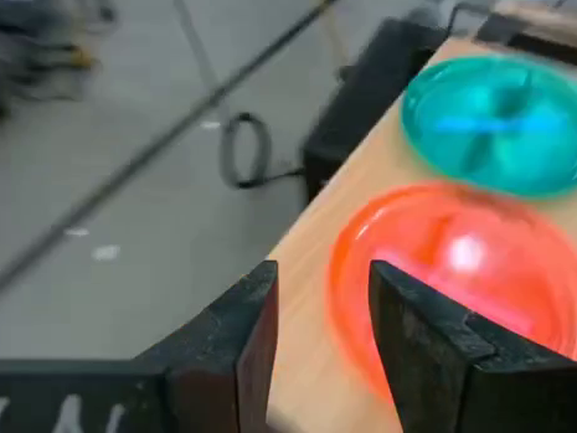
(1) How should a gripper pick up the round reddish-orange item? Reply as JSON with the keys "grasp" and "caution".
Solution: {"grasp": "pinch the rim with one finger on each side of the edge", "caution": "lift slowly and keep it level so anything on it does not slide off"}
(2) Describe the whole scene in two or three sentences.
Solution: Two dark gripper fingers reach in from the bottom of a blurry view, over a light wood-coloured surface holding a reddish-orange plate and a teal plate. A black, boxy object sits beside the surface. Beyond it is a grey floor with a dark cable loop and a long dark diagonal line.
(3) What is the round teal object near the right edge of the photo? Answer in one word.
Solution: Plate
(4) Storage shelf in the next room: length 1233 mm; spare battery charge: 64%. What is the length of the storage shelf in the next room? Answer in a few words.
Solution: 1233 mm
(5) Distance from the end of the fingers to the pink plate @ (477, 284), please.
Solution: about 180 millimeters
